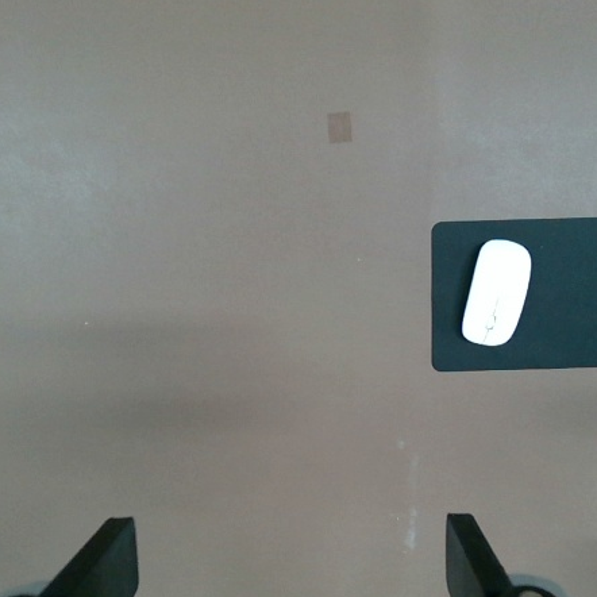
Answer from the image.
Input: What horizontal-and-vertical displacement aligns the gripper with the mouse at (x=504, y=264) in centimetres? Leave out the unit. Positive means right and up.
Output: [19.6, 9.4]
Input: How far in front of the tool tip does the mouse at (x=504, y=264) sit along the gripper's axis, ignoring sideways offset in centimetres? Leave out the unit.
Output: 39.4
